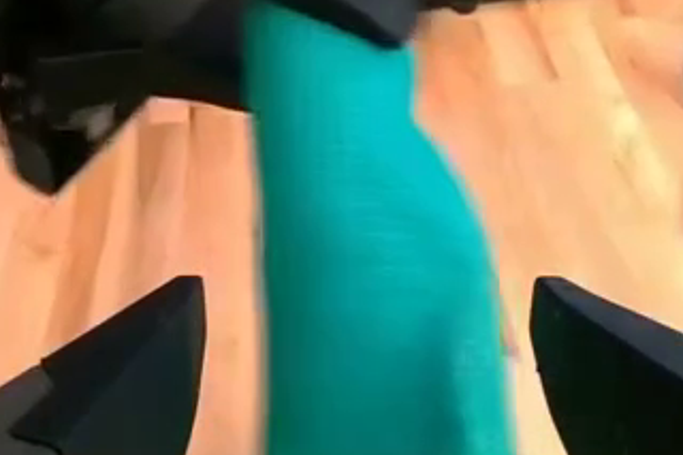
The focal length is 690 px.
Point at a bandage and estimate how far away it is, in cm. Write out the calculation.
Position in the image: (357, 270)
Edge pixels: (262, 289), (497, 279)
Size in pixels = sqrt((497 - 262)^2 + (289 - 279)^2) = 235 px
True size: about 3.5 cm
Distance = focal length * true size / size in pixels = 690 * 3.5 / 235 = 10.3 cm
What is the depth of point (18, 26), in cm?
15.6
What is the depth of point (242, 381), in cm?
42.9
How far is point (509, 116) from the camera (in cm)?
53.5
